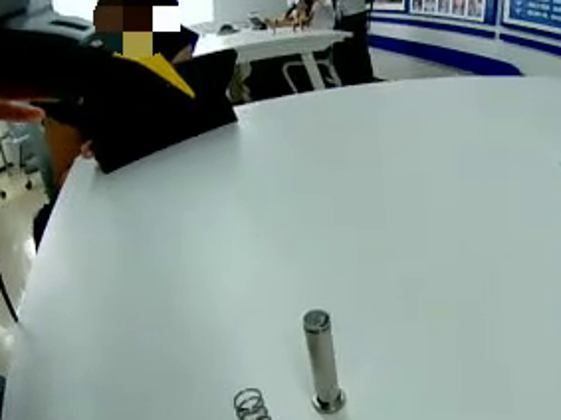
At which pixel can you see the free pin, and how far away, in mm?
[322,359], 175 mm

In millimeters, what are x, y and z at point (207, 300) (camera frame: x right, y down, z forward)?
(-53, 60, 288)

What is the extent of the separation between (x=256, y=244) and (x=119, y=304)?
11.9cm

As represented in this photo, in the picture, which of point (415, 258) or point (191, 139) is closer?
point (415, 258)

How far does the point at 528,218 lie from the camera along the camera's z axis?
1.053 feet

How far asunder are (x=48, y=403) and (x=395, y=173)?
375 millimetres

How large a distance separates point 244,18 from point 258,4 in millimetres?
218

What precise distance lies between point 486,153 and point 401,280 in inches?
10.78

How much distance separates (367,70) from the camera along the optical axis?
99.96 inches

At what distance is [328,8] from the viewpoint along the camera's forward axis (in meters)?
2.536

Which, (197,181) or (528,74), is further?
(528,74)

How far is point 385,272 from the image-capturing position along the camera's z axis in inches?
11.13

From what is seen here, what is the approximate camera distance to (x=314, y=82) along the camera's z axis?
2205 mm

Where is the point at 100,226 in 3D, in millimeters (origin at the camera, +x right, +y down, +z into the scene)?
(-198, 8, 428)

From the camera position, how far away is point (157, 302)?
295 millimetres

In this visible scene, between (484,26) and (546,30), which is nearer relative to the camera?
(546,30)

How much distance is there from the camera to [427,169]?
429mm

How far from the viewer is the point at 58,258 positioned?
1.274ft
